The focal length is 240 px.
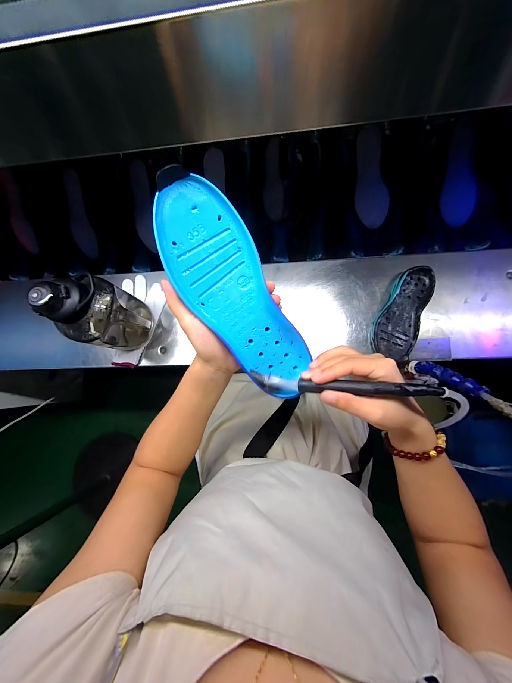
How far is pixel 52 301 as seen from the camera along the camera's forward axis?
15.05 inches

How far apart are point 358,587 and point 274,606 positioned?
0.06 metres

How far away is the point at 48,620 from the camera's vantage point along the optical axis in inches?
6.04

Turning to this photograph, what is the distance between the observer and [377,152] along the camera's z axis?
57.4 cm

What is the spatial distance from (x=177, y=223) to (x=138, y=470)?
0.29m

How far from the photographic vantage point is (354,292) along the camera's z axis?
548 mm

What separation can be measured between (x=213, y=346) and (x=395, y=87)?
65.4 cm

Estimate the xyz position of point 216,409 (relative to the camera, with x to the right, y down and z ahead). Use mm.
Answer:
(-86, 147, 524)

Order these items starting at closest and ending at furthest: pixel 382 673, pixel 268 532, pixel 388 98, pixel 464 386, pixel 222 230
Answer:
pixel 382 673
pixel 268 532
pixel 222 230
pixel 464 386
pixel 388 98

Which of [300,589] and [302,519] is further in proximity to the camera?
[302,519]

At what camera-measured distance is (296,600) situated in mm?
153

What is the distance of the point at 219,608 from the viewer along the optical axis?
0.15m

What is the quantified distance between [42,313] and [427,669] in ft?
1.84

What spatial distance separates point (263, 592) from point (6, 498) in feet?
4.93

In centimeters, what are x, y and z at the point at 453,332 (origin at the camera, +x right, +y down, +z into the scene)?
(42.5, -1.9, 51.7)

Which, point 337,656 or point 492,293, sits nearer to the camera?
point 337,656

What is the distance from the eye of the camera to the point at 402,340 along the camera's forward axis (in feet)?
1.66

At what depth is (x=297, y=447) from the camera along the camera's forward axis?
39.2 cm

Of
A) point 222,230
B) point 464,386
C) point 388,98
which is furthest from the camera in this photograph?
point 388,98

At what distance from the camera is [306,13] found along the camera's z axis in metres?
0.42

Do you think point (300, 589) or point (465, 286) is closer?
point (300, 589)

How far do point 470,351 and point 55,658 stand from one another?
2.295 ft

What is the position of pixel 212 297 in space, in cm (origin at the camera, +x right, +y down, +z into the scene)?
(-4.5, -4.6, 25.3)
